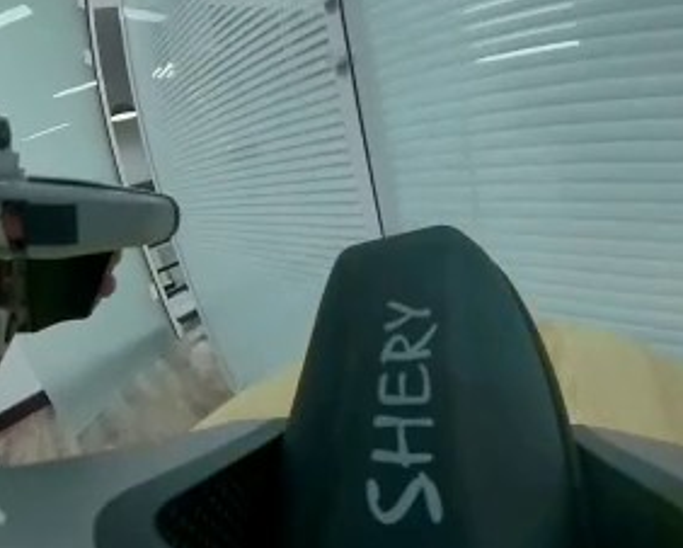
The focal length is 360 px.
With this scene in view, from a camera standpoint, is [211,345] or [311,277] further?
[211,345]

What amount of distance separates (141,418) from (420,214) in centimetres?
218.8

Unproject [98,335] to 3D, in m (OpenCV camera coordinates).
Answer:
(-1.517, 0.389, 2.163)

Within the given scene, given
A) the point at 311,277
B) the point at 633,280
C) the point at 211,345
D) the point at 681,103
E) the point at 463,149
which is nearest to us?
the point at 681,103

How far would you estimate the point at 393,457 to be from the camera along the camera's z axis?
0.249ft

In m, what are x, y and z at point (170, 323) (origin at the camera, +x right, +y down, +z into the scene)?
(-1.217, 0.355, 2.590)

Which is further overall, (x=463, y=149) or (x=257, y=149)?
(x=257, y=149)

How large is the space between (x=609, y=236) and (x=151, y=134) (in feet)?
4.859

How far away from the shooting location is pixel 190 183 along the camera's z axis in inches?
46.57

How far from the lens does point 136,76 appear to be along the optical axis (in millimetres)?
1219

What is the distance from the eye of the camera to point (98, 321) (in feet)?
7.067

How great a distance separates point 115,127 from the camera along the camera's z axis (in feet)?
6.870

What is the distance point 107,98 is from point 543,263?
2554 mm

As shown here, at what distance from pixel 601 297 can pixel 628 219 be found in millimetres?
114

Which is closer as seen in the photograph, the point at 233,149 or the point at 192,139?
the point at 233,149

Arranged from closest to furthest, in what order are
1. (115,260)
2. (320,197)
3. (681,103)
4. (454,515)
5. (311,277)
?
(454,515) → (115,260) → (681,103) → (320,197) → (311,277)

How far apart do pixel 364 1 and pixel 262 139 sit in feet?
1.282

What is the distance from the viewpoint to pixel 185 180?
1.204 meters

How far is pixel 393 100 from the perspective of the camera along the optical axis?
50.4 centimetres

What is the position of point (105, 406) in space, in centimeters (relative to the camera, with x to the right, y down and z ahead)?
(-153.9, 84.5, 221.1)

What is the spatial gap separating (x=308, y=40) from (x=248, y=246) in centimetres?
60.7

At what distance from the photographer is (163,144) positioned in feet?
4.068

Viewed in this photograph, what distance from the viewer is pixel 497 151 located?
424 millimetres
